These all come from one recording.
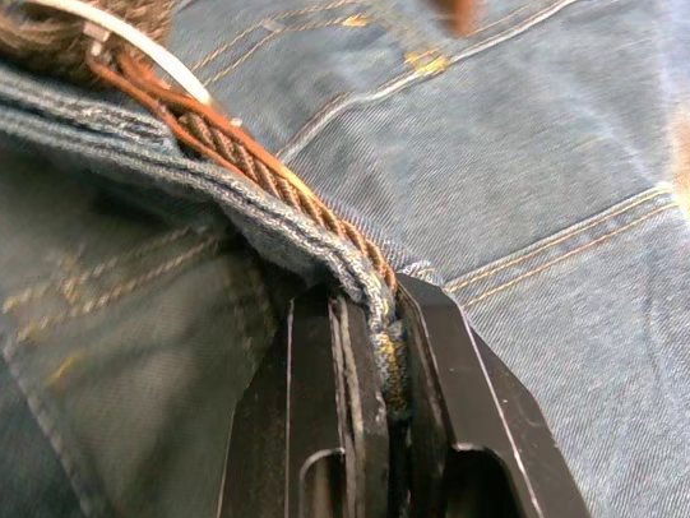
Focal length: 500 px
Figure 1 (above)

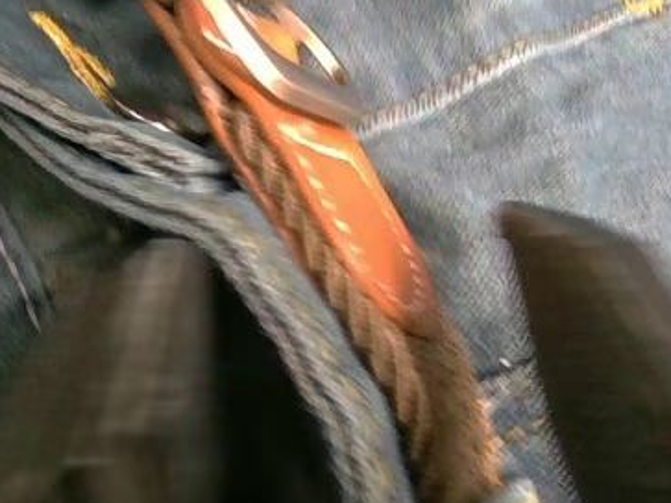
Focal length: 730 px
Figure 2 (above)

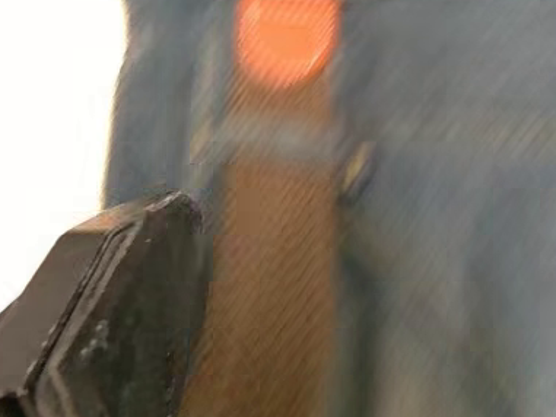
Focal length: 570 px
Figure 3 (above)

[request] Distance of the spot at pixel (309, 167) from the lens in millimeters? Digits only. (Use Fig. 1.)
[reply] 133
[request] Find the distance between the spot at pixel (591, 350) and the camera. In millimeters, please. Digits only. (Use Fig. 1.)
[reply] 119
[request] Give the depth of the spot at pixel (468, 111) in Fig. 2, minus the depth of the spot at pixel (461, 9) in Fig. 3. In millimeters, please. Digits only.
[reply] -64
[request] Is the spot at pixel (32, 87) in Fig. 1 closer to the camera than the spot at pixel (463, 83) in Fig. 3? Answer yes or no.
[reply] yes
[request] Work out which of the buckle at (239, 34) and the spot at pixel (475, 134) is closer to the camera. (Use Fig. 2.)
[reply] buckle at (239, 34)
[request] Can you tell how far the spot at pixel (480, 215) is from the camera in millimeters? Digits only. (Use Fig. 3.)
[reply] 168
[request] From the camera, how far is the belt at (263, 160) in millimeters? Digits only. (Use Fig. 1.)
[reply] 87
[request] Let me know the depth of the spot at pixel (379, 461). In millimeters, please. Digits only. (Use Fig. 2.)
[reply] 76
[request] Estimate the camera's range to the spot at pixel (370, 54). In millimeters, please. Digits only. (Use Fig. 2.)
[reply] 133
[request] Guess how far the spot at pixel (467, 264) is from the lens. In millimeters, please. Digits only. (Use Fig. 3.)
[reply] 163
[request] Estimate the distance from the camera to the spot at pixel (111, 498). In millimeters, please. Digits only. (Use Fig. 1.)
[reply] 90
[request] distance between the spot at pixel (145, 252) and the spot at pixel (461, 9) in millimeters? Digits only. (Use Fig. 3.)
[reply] 164
